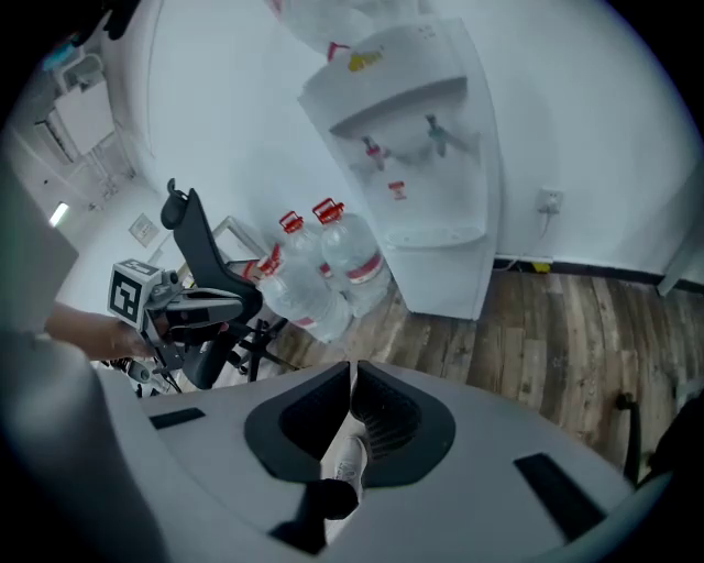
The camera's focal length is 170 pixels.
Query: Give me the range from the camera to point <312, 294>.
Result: ~71.8 cm
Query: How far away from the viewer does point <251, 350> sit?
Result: ~84.0 cm
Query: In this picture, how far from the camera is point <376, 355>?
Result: ~69.3 cm
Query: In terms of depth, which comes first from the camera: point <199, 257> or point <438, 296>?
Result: point <438, 296>
